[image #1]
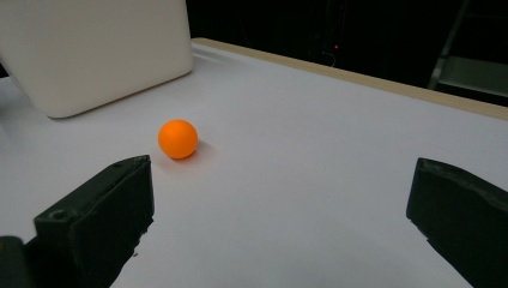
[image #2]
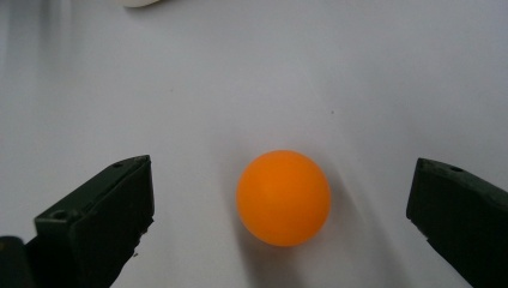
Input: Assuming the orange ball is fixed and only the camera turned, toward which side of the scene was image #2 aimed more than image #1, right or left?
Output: left
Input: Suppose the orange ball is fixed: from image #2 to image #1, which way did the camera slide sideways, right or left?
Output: right
